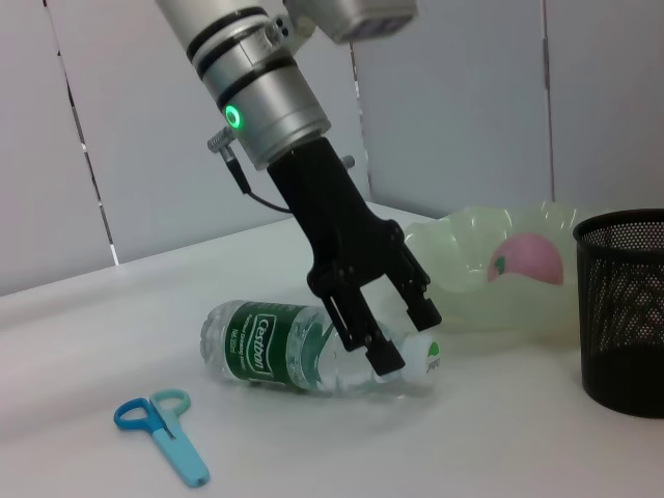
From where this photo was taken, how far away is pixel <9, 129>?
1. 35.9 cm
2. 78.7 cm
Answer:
2.
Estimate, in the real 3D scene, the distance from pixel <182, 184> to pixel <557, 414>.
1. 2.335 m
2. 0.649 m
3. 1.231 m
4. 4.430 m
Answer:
2.
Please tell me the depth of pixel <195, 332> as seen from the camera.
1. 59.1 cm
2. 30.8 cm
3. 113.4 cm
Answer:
1.
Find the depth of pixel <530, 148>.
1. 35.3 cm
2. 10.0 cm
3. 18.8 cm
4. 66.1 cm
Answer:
4.
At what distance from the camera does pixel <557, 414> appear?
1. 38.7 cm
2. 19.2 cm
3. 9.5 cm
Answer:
1.
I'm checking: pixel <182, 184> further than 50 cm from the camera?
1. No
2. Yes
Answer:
2.
